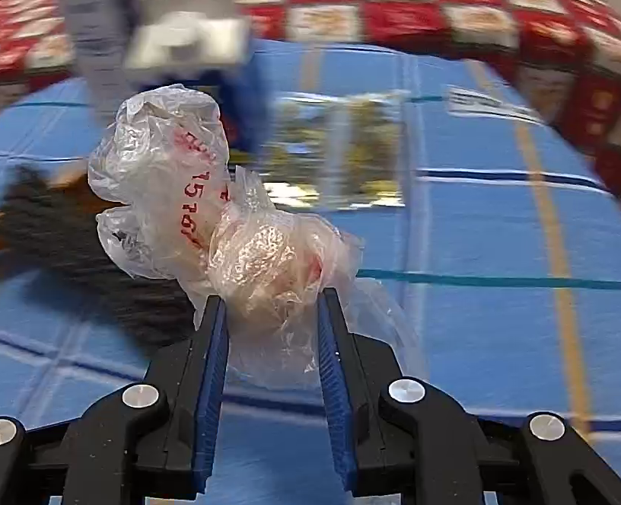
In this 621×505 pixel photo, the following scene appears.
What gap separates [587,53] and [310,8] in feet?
1.17

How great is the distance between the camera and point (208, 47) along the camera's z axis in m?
0.26

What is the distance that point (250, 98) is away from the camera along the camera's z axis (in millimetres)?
284

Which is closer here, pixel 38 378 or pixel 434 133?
pixel 38 378

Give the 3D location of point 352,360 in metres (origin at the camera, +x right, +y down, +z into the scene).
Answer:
(0.009, 0.022, 0.092)

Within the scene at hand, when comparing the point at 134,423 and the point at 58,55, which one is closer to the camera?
the point at 134,423

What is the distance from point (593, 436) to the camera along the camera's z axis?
0.16 metres

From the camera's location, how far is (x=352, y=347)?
9.7 cm

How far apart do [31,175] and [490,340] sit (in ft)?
0.78

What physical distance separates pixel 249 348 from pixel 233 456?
0.245ft

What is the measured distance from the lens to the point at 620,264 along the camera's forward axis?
216 mm

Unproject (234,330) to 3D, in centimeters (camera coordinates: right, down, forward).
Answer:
(-2.0, 2.1, 12.6)

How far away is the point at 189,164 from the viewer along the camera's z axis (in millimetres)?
131

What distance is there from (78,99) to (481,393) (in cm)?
40.0

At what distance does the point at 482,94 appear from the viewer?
33.0 cm

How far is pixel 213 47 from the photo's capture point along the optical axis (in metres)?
0.26

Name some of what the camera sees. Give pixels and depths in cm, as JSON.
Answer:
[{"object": "blue checked tablecloth", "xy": [485, 238], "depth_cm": 24.1}, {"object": "crumpled plastic bag", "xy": [196, 208], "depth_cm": 13.1}]

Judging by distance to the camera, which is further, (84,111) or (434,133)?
(84,111)
